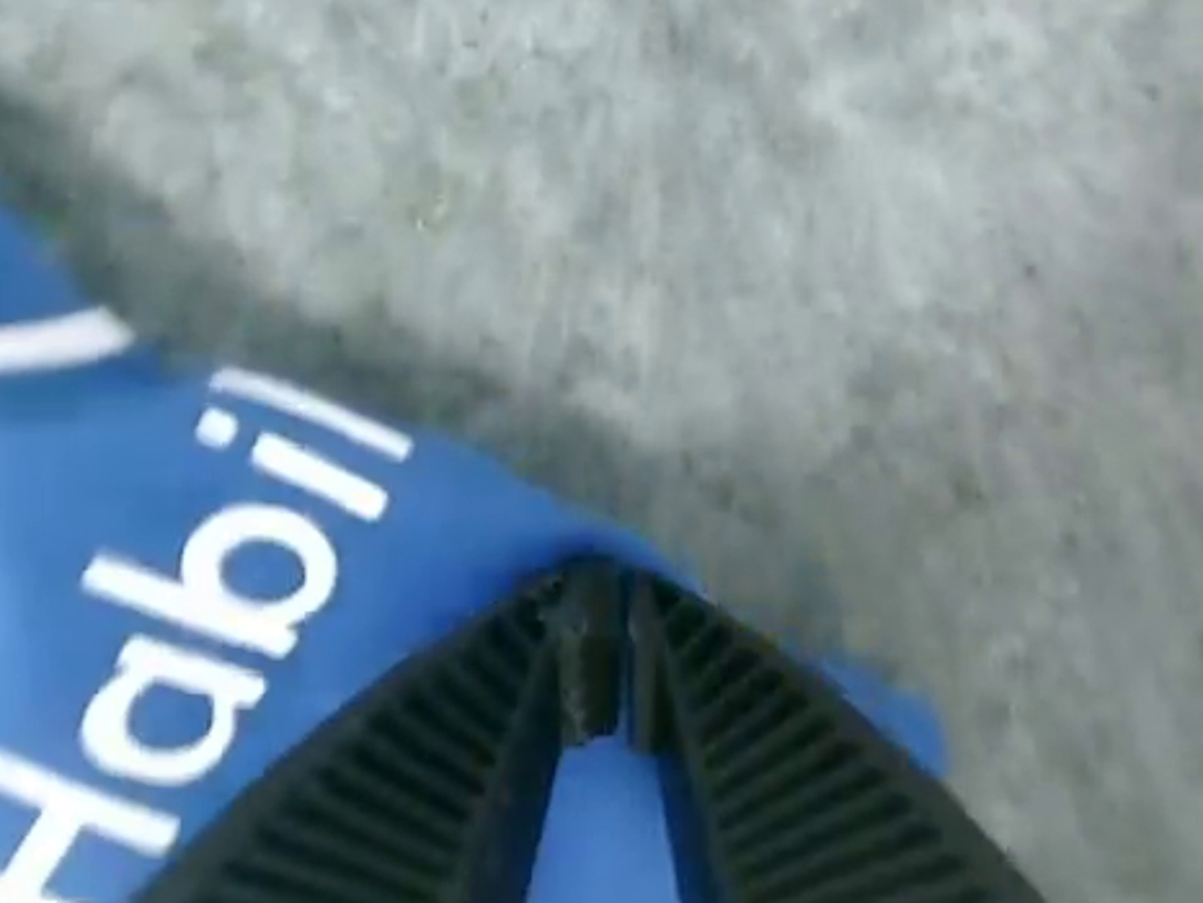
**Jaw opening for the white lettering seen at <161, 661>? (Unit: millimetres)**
13 millimeters.

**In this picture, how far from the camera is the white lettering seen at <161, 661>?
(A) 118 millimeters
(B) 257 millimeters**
A

